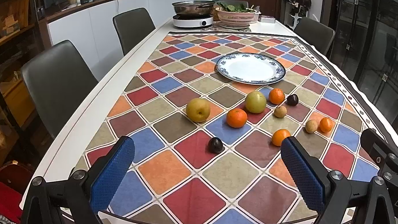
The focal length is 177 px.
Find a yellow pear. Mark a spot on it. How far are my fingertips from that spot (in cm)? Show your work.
Where the fingertips would meet: pixel (207, 134), depth ≈ 13.1 cm
Yellow pear: pixel (198, 109), depth ≈ 33.4 cm
Ahead = object depth - fingertip depth = 33.4 - 13.1 = 20.3 cm
Right of the fingertips ≈ -1.6 cm
Down from the fingertips ≈ 0.6 cm
Straight-line distance = √(ahead² + right² + down²) = √(20.3² + (-1.6)² + 0.6²) = 20.4 cm
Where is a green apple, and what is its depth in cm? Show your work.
Position in the image: (255, 102)
Edge pixels: (252, 113), (258, 91)
Size in the image = √((258 - 252)² + (113 - 91)²) = 23 px
True size ≈ 4.8 cm
Distance = focal length × true size / size in the image = 177 × 4.8 / 23 = 36.9 cm
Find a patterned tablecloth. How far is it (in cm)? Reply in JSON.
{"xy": [224, 179], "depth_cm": 24.5}
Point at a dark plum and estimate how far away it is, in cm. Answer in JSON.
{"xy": [215, 145], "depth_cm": 28.3}
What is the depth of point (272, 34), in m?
0.907
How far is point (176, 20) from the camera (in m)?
0.964
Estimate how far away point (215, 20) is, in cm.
110.7
